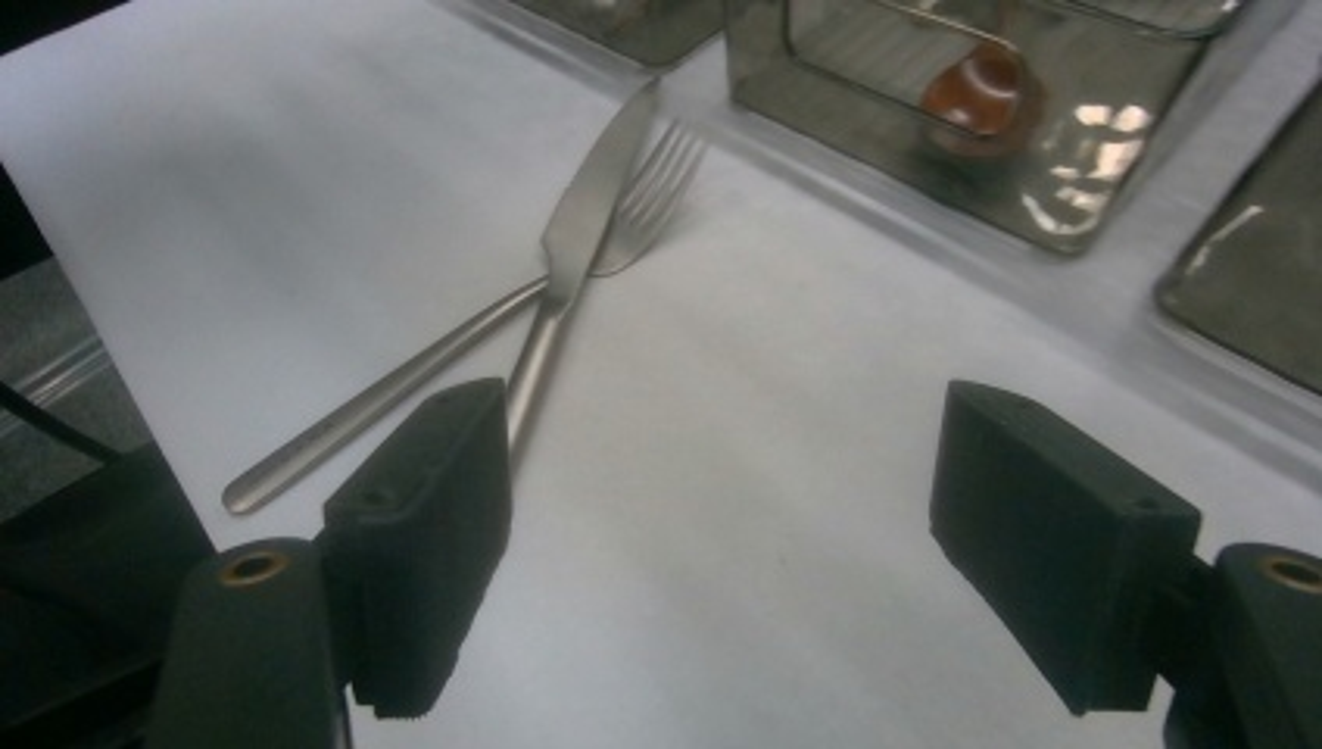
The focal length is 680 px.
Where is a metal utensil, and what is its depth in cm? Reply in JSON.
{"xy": [662, 179], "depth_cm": 25.9}
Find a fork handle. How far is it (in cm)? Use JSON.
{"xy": [341, 425], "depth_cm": 21.4}
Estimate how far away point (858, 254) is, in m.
0.230
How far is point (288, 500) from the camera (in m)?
0.203
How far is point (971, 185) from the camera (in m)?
0.221
